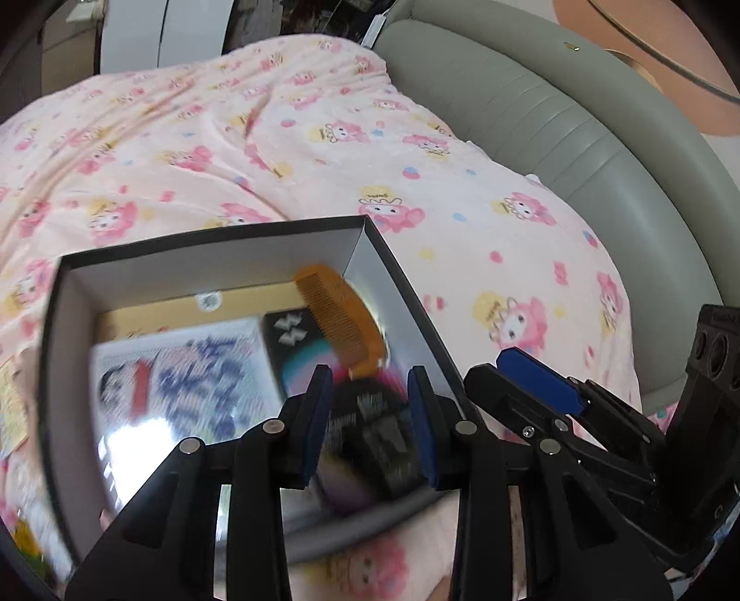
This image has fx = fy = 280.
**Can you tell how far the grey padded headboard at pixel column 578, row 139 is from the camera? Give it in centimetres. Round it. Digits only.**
41

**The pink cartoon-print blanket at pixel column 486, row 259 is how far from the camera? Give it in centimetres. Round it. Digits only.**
32

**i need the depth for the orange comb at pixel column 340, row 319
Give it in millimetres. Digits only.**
254

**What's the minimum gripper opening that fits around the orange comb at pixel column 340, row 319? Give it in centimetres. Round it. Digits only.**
5

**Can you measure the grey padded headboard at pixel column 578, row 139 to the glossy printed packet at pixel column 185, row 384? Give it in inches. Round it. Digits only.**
30

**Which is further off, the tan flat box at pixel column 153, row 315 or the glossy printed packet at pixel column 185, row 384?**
tan flat box

